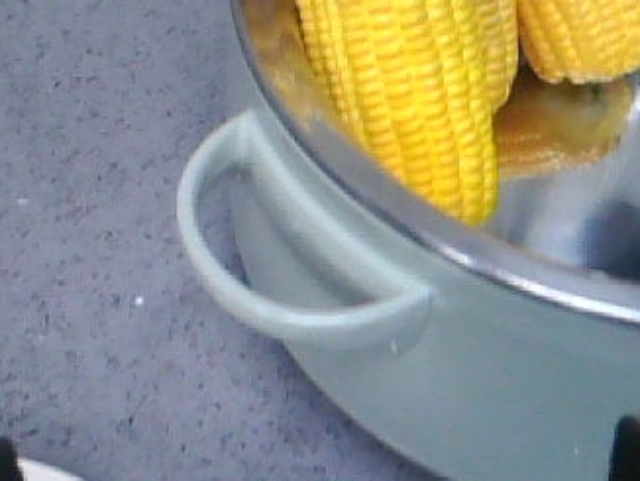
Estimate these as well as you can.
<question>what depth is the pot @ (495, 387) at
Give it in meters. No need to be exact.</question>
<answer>0.25m</answer>
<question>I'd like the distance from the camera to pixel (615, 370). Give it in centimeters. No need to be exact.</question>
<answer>23cm</answer>
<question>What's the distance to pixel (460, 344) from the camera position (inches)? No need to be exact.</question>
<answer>9in</answer>
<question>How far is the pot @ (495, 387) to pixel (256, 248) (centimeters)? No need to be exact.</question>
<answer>8cm</answer>
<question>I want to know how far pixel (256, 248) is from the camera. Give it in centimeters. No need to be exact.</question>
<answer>28cm</answer>
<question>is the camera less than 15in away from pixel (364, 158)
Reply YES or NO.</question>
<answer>YES</answer>
